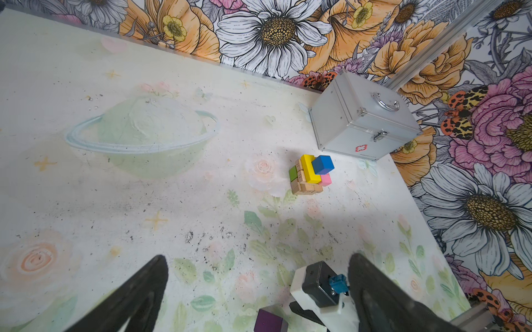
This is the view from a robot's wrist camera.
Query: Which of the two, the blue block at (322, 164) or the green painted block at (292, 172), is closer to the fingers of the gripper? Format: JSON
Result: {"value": "blue block"}
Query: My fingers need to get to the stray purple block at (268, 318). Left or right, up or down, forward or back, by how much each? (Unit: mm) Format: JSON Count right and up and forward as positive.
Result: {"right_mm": 17, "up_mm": -257, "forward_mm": 98}
